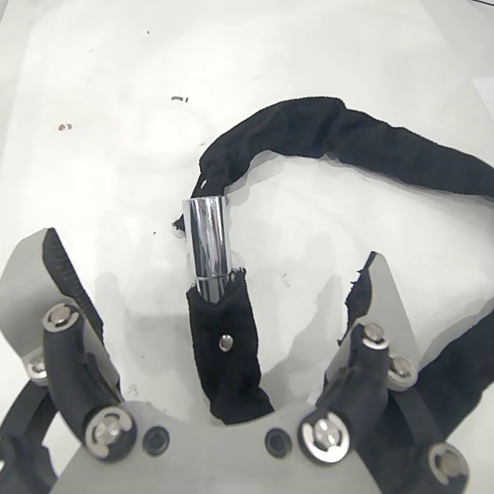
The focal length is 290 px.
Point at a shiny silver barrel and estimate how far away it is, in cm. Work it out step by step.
Position in the image: (209, 262)
Edge pixels: (202, 197), (214, 302)
Size in the image = √((214 - 202)² + (302 - 197)²) = 106 px
Physical size ≈ 4.3 cm
Distance = focal length × physical size / size in the image = 290 × 4.3 / 106 = 11.8 cm
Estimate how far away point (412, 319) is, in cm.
13.7
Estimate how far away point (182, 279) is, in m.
0.150
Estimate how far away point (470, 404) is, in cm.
10.7
